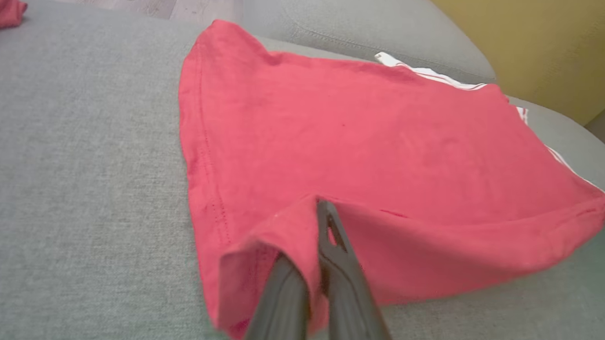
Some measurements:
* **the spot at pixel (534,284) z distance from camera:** 19cm
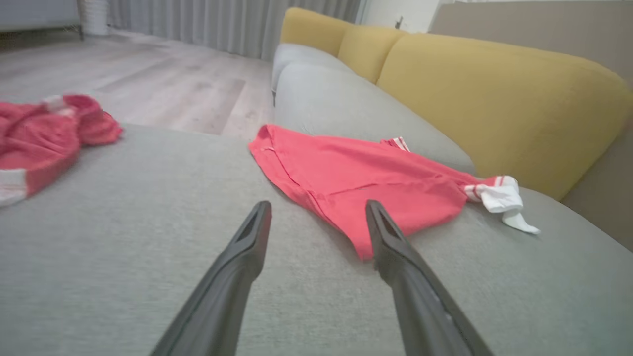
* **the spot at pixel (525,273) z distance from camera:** 26cm
